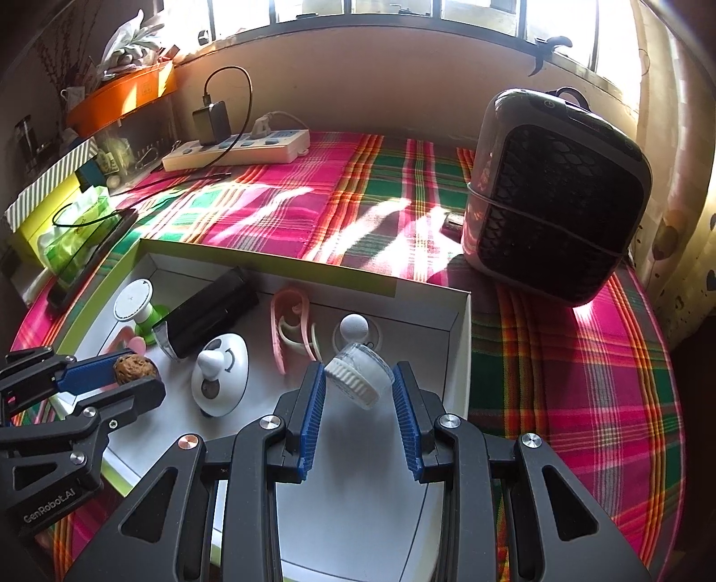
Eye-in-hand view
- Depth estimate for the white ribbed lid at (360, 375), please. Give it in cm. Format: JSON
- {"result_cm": 10.5}
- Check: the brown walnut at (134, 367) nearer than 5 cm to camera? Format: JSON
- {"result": false}
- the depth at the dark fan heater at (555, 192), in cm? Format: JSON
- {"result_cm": 11.0}
